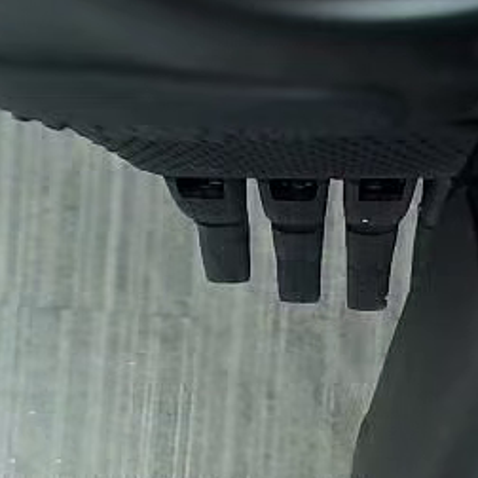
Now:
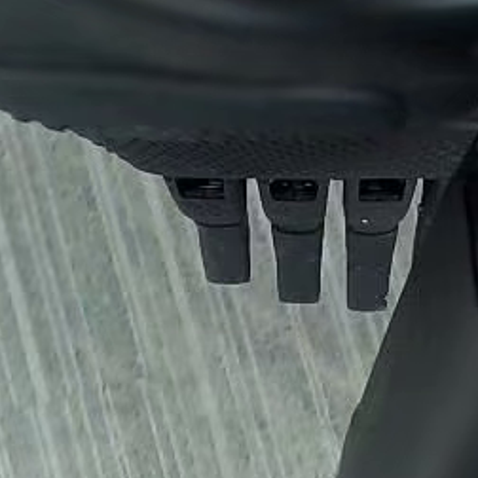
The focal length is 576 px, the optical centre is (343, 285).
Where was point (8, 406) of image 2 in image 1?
[81, 304]
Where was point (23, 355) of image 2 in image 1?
[103, 265]
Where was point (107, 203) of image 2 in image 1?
hidden
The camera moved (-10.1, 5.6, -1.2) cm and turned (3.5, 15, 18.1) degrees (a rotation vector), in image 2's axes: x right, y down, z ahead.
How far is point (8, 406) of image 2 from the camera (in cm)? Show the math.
In image 1: (81, 304)
Lens distortion: small
Without the rotation = (81, 304) rotated by (-3.5, -15, -18.1) degrees = (-102, 468)
Parallax in x = -102 − 8 = -110 px
Pixels from centre = -102 − 343 = -445 px
Depth = (focal length × move right − pixels from centre × move ahead) / parallax = (576 × (-10.1) − (-445) × (-1.2)) / (-110) = (-5817.6 − 534) / (-110) = -6351.6 / (-110) = 57.7 cm
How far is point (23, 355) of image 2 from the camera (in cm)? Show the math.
In image 1: (103, 265)
Lens distortion: small
Without the rotation = (103, 265) rotated by (-3.5, -15, -18.1) degrees = (-87, 414)
Parallax in x = -87 − 23 = -110 px
Pixels from centre = -87 − 343 = -430 px
Depth = (focal length × move right − pixels from centre × move ahead) / parallax = (576 × (-10.1) − (-430) × (-1.2)) / (-110) = (-5817.6 − 516) / (-110) = -6333.6 / (-110) = 57.6 cm
